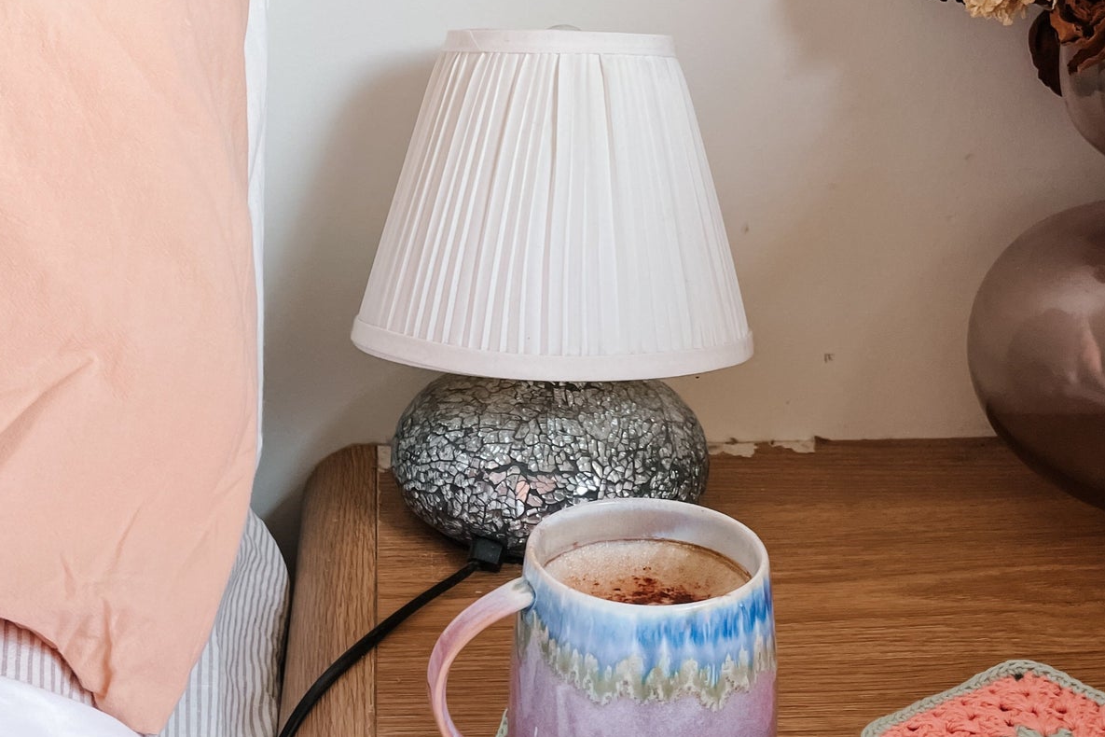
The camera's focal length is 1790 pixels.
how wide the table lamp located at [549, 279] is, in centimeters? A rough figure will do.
17 centimeters
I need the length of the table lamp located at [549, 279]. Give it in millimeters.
It measures roughly 235 millimeters.
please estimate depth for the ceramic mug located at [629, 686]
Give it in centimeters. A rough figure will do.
Approximately 58 centimeters.
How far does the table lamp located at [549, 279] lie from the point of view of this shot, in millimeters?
It's about 792 millimeters away.
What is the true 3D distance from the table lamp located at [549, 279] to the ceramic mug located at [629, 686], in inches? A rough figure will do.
About 9 inches, straight-line.
